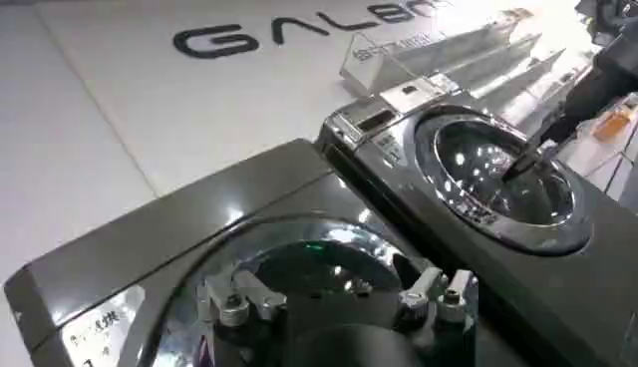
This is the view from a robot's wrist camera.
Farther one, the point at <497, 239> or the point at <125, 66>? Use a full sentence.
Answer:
Of the pair the point at <497, 239> and the point at <125, 66>, the one farther out is the point at <125, 66>.
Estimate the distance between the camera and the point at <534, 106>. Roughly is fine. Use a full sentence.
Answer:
The photo places the point at <534, 106> at a depth of 3.4 m.
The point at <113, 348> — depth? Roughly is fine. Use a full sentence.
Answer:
The camera is separated from the point at <113, 348> by 0.5 m.
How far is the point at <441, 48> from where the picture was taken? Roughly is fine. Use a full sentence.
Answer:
From the lens, the point at <441, 48> is about 2.9 m away.
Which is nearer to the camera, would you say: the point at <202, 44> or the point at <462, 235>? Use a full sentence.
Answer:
Of the point at <202, 44> and the point at <462, 235>, the camera is closer to the point at <462, 235>.
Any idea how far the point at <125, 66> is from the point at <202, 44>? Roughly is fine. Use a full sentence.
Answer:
Measured point to point, the point at <125, 66> and the point at <202, 44> are 0.6 m apart.
